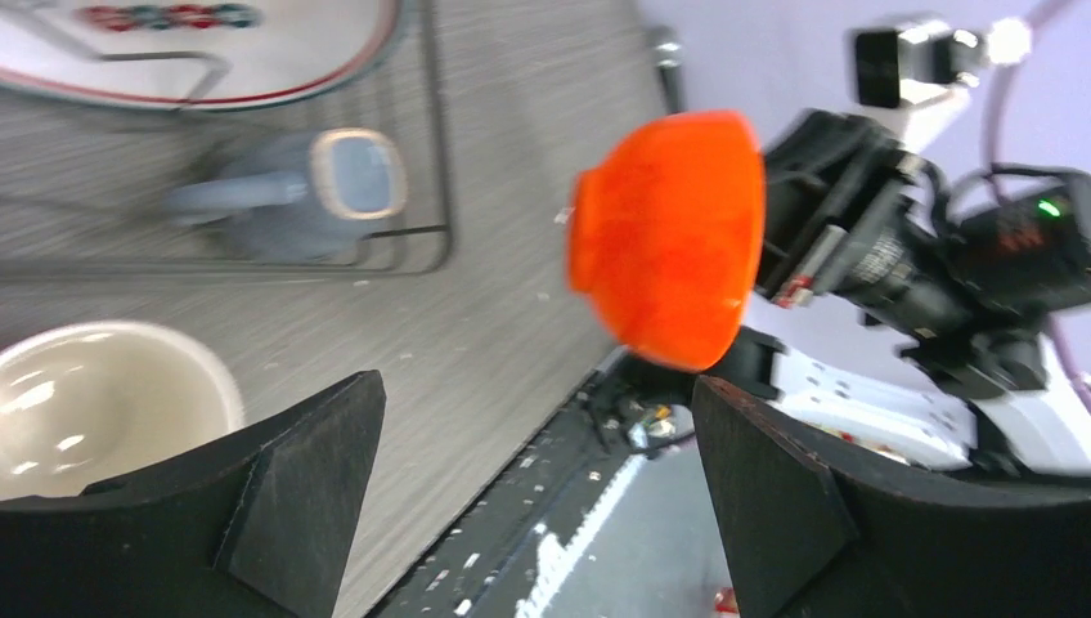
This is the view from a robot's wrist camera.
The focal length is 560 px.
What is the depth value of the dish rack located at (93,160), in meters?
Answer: 0.270m
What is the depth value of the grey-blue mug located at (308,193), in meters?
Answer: 0.245m
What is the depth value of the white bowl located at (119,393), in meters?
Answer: 0.271m
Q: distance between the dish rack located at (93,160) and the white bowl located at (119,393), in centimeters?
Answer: 11.5cm
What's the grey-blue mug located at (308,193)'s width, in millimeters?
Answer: 58mm
